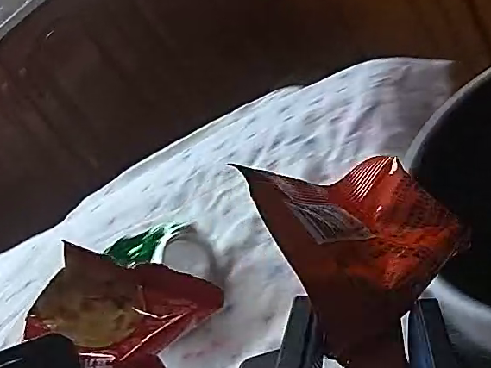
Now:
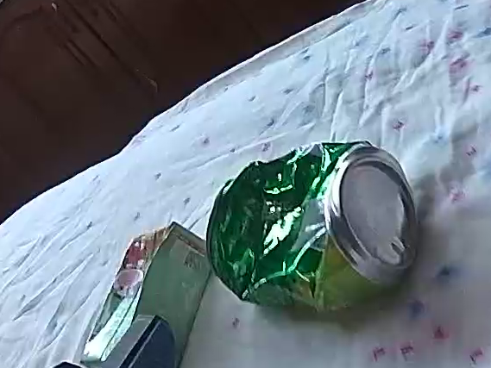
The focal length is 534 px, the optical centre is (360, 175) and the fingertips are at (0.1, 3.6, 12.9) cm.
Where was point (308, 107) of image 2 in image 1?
[179, 196]
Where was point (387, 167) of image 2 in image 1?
[199, 241]
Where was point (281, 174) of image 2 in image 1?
[139, 245]
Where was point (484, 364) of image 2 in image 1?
[235, 361]
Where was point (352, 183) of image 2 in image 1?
[170, 251]
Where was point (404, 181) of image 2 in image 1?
[213, 250]
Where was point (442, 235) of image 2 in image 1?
[232, 285]
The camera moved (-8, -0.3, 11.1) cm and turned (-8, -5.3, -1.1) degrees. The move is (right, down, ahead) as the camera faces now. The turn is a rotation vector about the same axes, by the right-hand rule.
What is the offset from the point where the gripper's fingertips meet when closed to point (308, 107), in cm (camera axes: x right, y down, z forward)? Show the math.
Match in image 1: (179, 196)
Lens distortion: too large to triangulate
Estimated depth ≈ 32.7 cm
Right of the camera = (x - centre x) × depth / focal length = (308 - 360) × 32.7 / 534 = -3.2 cm
Down from the camera = (y - centre y) × depth / focal length = (107 - 175) × 32.7 / 534 = -4.2 cm
From the fingertips = (right, down, depth) - fingertips = (-3.2, -4.2, 32.7) - (0.1, 3.6, 12.9) = (-3.3, -7.8, 19.8) cm
Is that point where the fingertips would close? no
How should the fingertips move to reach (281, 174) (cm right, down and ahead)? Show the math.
Match in image 1: (139, 245)
Lens distortion: too large to triangulate
Estimated depth ≈ 22.3 cm
Right of the camera = (x - centre x) × depth / focal length = (281 - 360) × 22.3 / 534 = -3.3 cm
Down from the camera = (y - centre y) × depth / focal length = (174 - 175) × 22.3 / 534 = 0.0 cm
From the fingertips = (right, down, depth) - fingertips = (-3.3, 0.0, 22.3) - (0.1, 3.6, 12.9) = (-3.4, -3.6, 9.4) cm
Is that point where the fingertips would close? no
